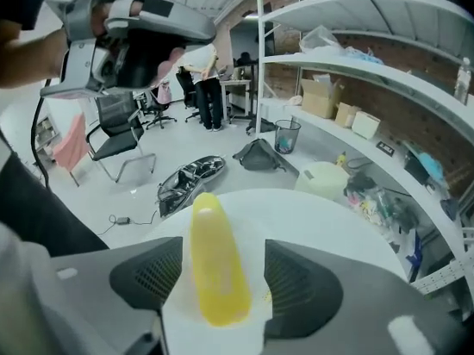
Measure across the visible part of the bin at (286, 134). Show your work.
True size: about 19.7 cm
Edge pixels: (275, 135), (298, 136)
Size in the image = sqrt((298 - 275)^2 + (136 - 135)^2) = 23 px
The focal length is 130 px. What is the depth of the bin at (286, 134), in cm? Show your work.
Depth = focal length * true size / size in the image = 130 * 19.7 / 23 = 111.3 cm
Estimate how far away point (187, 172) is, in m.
1.078
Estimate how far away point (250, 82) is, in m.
1.992
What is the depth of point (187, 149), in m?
1.662
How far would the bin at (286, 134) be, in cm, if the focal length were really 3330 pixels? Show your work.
Depth = focal length * true size / size in the image = 3330 * 19.7 / 23 = 2852.2 cm
